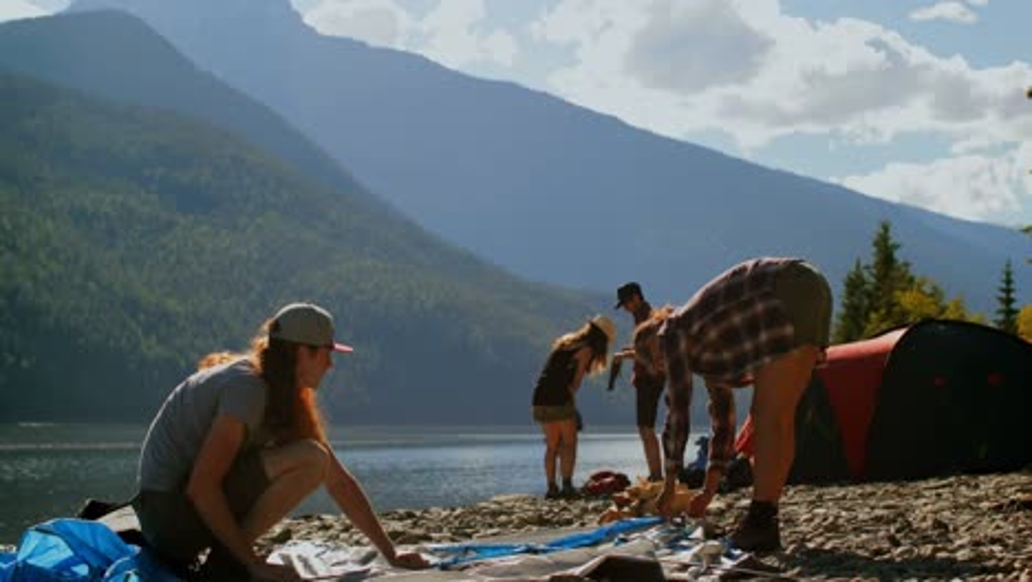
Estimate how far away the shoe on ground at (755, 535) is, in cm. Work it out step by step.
Edges: (730, 537), (780, 537)
Physical span ≈ 30.3 cm
Apparent span = 780 − 730 = 50 px
Focal length ≈ 1240 px
Distance from the camera = focal length × physical span ÷ apparent span = 1240 × 30.3 ÷ 50 = 751.4 cm
